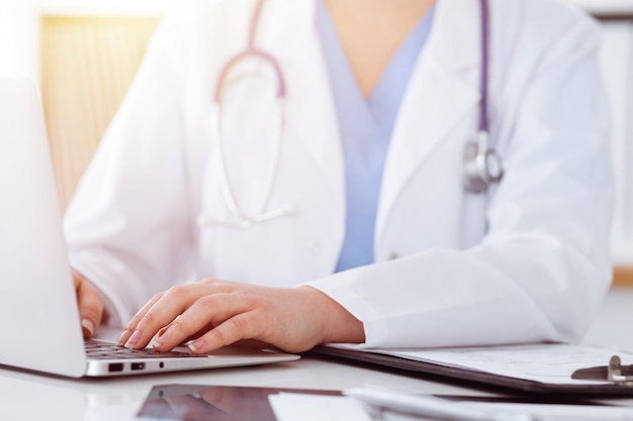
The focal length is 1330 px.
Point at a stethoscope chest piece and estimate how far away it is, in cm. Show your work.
Position in the image: (480, 166)
Edges: (480, 193), (481, 132)
Size in pixels = sqrt((481 - 480)^2 + (193 - 132)^2) = 61 px
True size: about 7.4 cm
Distance = focal length * true size / size in pixels = 1330 * 7.4 / 61 = 161.3 cm
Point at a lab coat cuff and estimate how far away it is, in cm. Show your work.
Position in the image: (355, 308)
Edges: (326, 278), (385, 342)
Size in pixels = sqrt((385 - 326)^2 + (342 - 278)^2) = 87 px
True size: about 7.8 cm
Distance = focal length * true size / size in pixels = 1330 * 7.8 / 87 = 119.2 cm
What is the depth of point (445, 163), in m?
1.654
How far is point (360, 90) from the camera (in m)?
1.713
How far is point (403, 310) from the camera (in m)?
1.202
